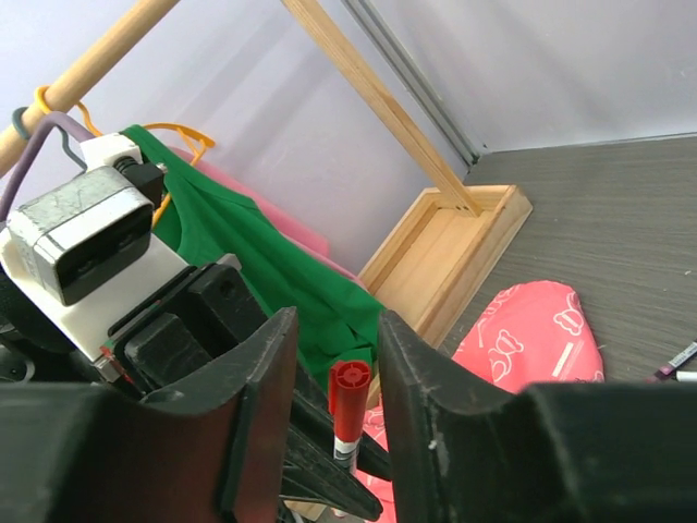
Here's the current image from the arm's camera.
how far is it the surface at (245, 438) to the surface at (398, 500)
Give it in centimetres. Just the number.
4.0
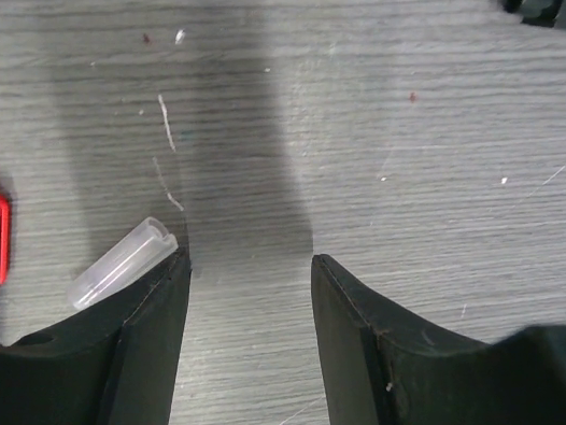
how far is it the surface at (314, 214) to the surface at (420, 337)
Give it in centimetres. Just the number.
7.9
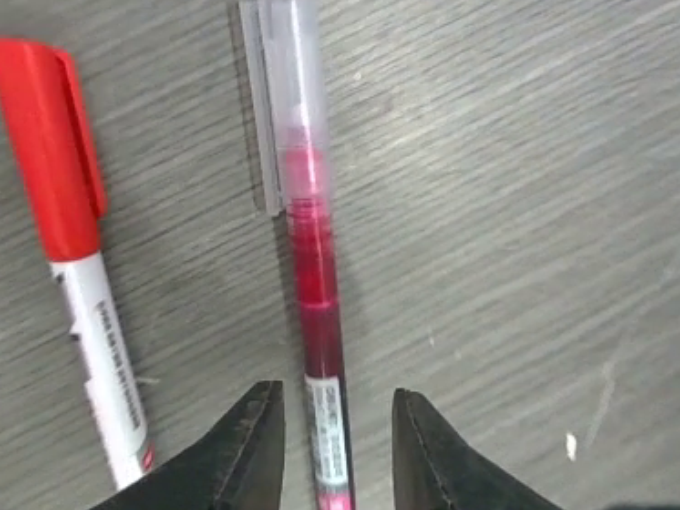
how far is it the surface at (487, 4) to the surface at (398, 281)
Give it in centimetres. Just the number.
6.5
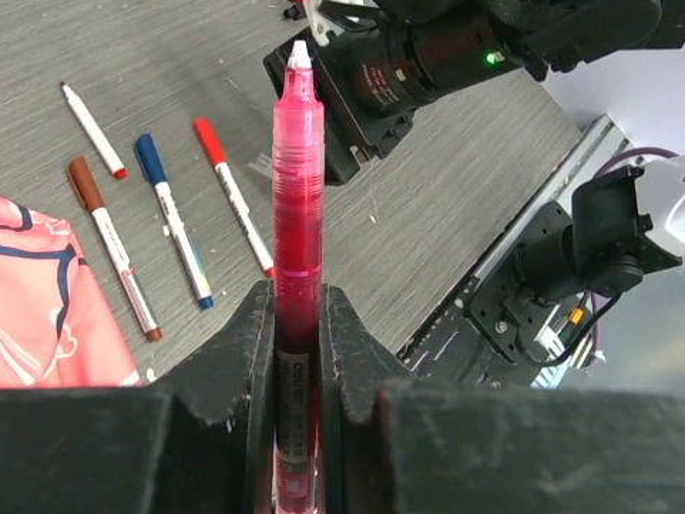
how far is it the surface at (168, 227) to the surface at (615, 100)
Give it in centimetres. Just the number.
61.5
